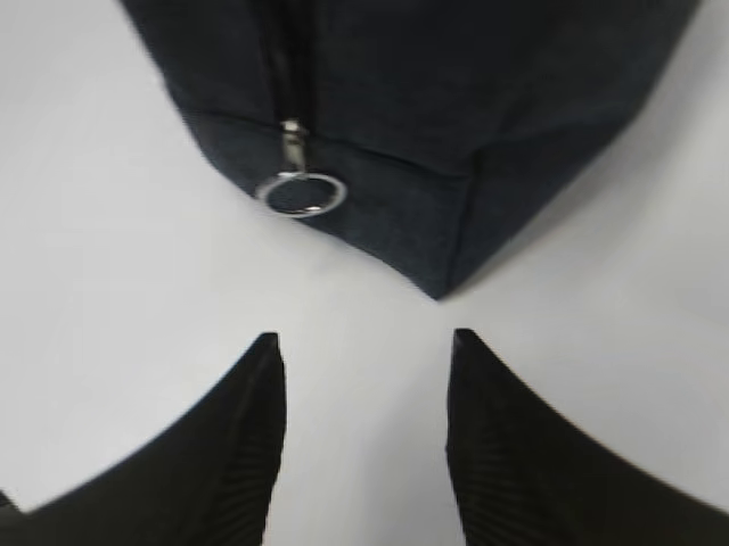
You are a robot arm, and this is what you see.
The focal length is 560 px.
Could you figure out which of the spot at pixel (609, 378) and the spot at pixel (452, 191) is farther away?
spot at pixel (609, 378)
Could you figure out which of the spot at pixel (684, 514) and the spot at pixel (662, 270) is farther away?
spot at pixel (662, 270)
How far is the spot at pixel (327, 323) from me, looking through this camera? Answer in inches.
10.0
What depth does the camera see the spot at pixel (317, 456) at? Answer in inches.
9.3
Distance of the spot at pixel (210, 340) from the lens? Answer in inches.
10.0
